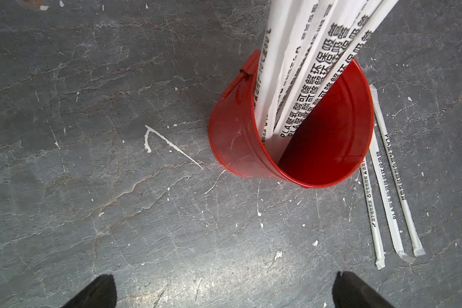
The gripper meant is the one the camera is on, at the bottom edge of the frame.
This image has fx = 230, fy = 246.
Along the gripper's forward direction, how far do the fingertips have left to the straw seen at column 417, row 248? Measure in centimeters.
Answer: 18.0 centimeters
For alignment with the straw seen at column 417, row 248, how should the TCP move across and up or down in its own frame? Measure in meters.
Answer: 0.276 meters to the right and 0.171 meters down
